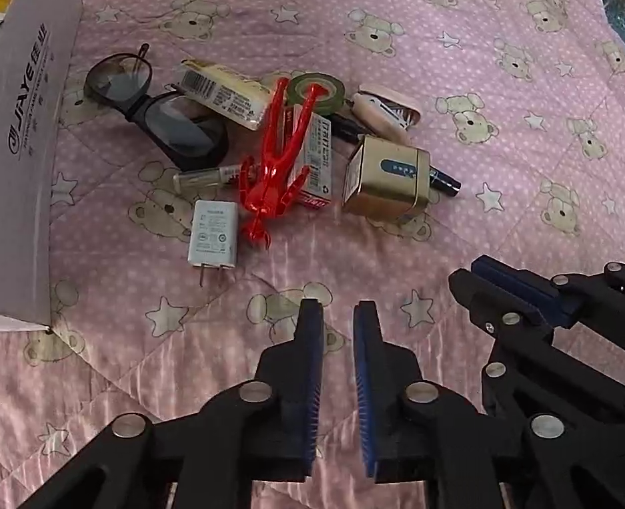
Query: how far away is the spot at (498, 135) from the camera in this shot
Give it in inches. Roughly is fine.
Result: roughly 14 inches
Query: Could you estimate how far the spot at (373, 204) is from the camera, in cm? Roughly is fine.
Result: roughly 28 centimetres
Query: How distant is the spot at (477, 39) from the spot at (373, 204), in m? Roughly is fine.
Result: roughly 0.27 metres
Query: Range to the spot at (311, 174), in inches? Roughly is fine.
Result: roughly 11 inches
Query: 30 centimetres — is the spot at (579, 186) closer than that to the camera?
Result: no
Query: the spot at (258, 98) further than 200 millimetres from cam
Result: yes
